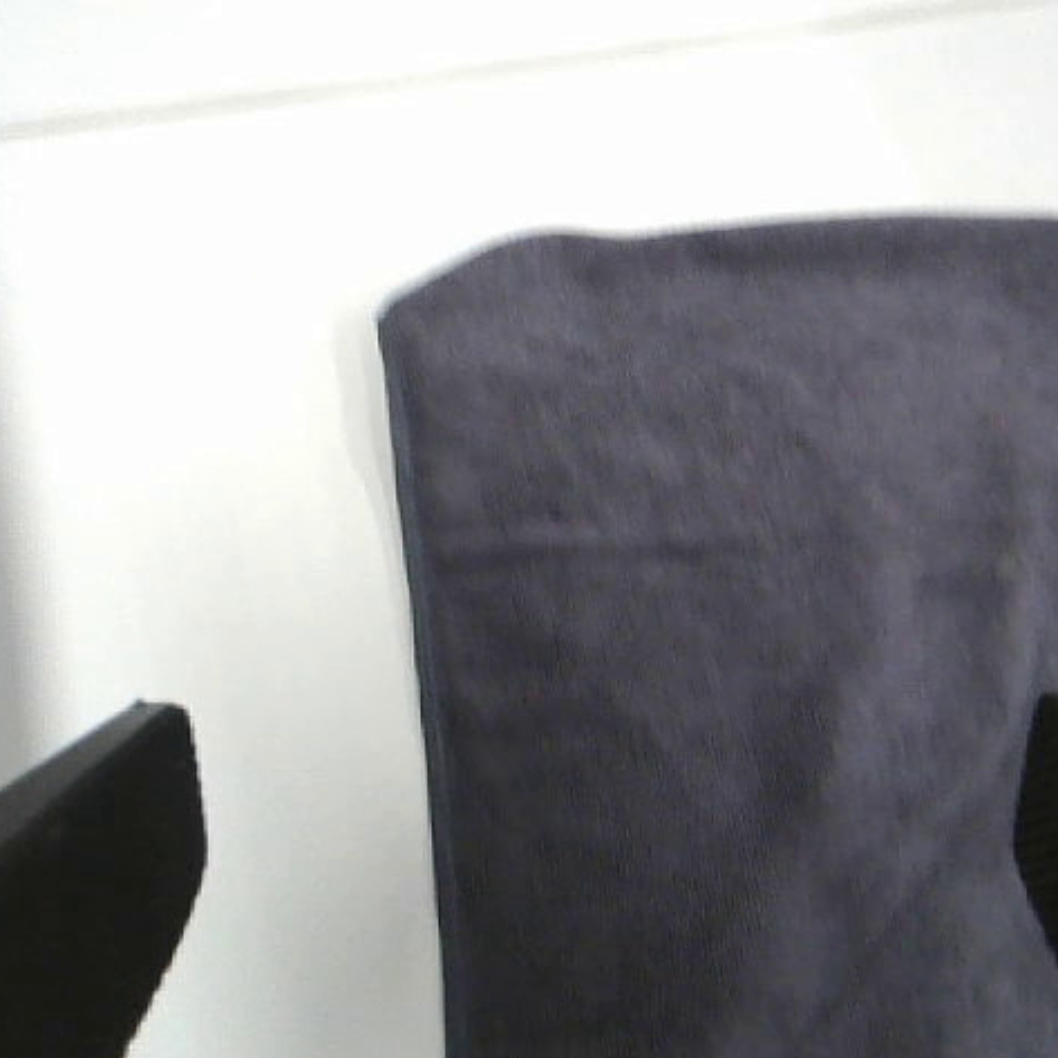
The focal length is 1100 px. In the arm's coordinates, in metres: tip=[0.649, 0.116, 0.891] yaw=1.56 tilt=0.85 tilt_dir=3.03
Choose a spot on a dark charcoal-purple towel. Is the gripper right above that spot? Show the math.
Dark charcoal-purple towel: pixel (777, 504)
Going straight down, the gripper lands at: (513, 936)
Gap right in the image ≈ 0.075 m
Gap up in the image ≈ 0.123 m
Image right, in the arm's axes = (cos(yaw), sin(yaw)) = (cos(1.56), sin(1.56)) = (0.011, 1.000)
Image up, in the arm's axes = (-sin(yaw), cos(yaw)) = (-1.000, 0.011)
Move = gap right * image right + gap up * image up = 0.075 * (0.011, 1.000) + 0.123 * (-1.000, 0.011) = (-0.122, 0.076) m
Target = tip + move = (0.649, 0.116) + (-0.122, 0.076) = (0.527, 0.192) m
Distance to move = sqrt((-0.122)^2 + 0.076^2) = 0.144 m
Lined up (within 0.02 m)? 0.144 >= 0.02, so no
